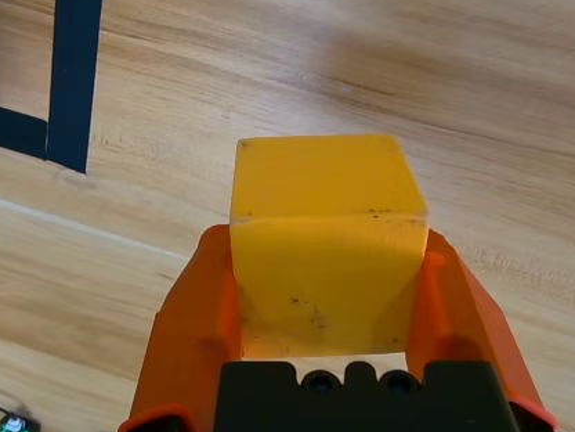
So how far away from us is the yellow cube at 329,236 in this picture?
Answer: about 0.116 m
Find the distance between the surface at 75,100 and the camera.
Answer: about 0.240 m
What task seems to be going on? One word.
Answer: Grasping
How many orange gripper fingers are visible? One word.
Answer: Two
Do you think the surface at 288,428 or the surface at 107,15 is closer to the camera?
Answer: the surface at 288,428
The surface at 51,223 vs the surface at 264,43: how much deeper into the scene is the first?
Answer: about 0.055 m
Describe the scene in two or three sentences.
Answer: A yellow cube with a few dark scuffs is held between two orange gripper fingers, with a black part at the bottom of the view. Below it is a light wood-grain surface with dark tape strips meeting at a corner in the upper left. A small part of a dark object shows at the lower left edge.
